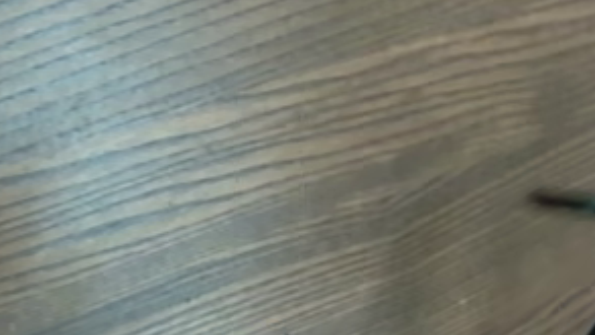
The actual distance between the spot at (57, 258) and the spot at (37, 297) is close to 0.018 meters.
The straight-line distance between the spot at (567, 145) and the spot at (411, 43) is 0.117 meters.
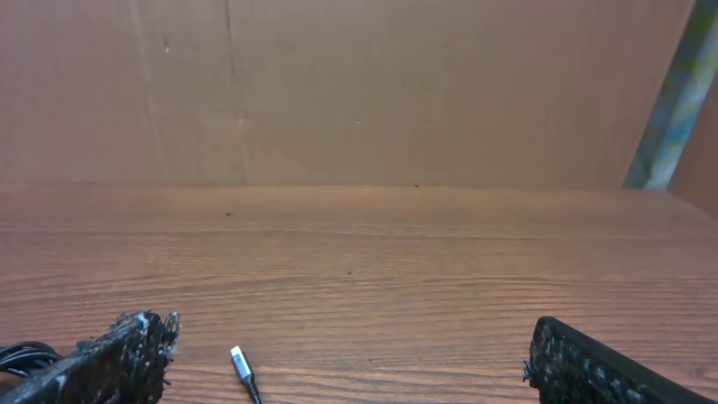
The actual distance between the spot at (476, 301) and the spot at (162, 89) is close to 0.552 meters.
The straight-line distance between the spot at (140, 108) and the spot at (121, 97) is 0.032 meters.
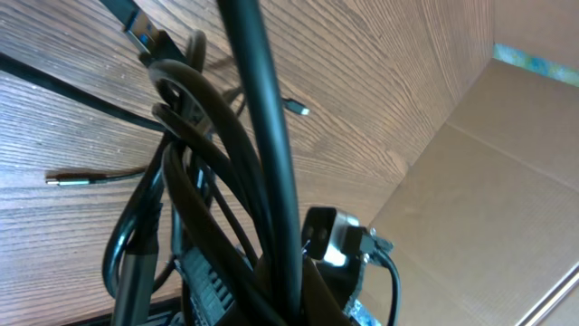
The actual distance between the spot at (385, 65) and the spot at (211, 29) is close to 0.319 meters.
The straight-line distance between the spot at (552, 97) and the spot at (35, 36) is 0.994 meters.
